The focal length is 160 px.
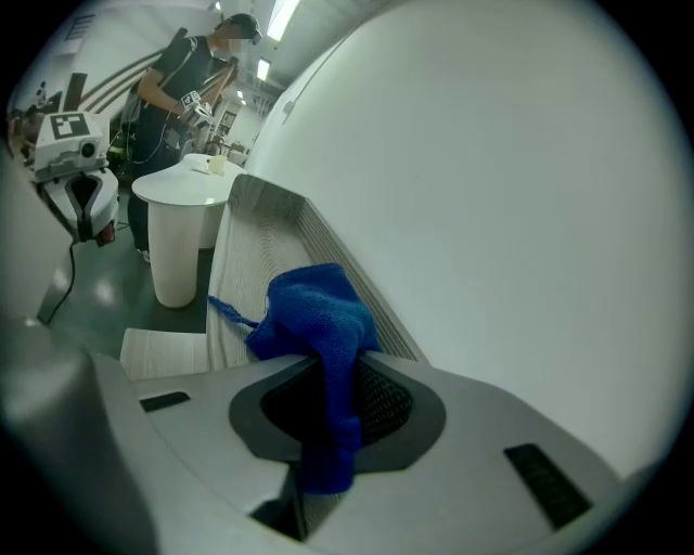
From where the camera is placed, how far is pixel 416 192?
5.70 inches

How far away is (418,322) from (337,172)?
0.848ft

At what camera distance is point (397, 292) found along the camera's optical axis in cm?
14.6

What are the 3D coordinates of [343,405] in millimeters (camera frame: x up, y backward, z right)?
(-88, -91, -1)

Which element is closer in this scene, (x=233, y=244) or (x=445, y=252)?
(x=445, y=252)

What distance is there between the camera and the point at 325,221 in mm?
230

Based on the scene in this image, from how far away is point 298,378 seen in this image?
0.236 ft

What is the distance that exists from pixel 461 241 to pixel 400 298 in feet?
0.231

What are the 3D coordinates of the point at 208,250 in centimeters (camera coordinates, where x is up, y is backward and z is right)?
(19.4, -122.4, -122.2)

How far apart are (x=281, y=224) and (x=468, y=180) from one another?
0.263 m

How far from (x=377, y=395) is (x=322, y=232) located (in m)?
0.193

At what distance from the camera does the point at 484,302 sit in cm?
9.4

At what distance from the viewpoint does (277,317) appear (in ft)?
0.334

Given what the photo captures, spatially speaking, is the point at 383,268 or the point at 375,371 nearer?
the point at 375,371

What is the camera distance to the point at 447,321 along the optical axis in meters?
0.111

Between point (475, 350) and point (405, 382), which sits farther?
point (475, 350)

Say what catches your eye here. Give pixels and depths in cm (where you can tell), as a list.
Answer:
- person (196,71)
- board (251,259): 16.7 cm

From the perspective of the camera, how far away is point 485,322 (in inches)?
3.58
